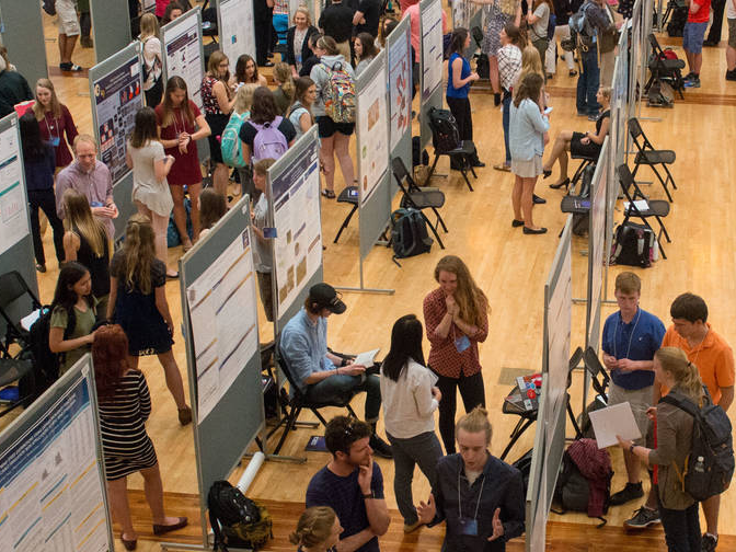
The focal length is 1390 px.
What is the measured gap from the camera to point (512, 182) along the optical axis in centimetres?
1260

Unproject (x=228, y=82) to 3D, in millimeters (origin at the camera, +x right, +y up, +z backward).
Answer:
(-1094, 1536, -11168)

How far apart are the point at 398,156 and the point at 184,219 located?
181 cm

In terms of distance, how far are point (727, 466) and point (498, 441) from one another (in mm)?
2109

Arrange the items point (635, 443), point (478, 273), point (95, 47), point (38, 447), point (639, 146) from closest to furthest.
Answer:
point (38, 447), point (635, 443), point (478, 273), point (639, 146), point (95, 47)

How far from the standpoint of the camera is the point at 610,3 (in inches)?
598

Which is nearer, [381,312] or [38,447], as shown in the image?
[38,447]

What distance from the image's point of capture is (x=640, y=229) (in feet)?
34.4

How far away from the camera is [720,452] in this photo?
5.92 meters

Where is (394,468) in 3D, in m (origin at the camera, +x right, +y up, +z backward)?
(0.15, -0.99, -7.23)

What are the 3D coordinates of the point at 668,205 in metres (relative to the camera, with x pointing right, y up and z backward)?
(2.31, 0.54, -10.51)

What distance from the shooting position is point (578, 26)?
1451 centimetres

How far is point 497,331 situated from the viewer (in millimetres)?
9350

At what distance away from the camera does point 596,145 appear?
11.5 metres

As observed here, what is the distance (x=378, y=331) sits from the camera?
31.0 feet

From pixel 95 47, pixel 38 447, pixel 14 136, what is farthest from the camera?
pixel 95 47

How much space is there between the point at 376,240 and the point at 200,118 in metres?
1.65

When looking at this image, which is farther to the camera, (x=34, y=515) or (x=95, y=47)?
(x=95, y=47)

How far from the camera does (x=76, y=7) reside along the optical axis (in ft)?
55.4

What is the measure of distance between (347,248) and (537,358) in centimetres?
246

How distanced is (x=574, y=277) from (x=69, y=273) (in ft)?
15.3

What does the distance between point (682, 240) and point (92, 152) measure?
4.80 metres

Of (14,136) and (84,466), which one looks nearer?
(84,466)
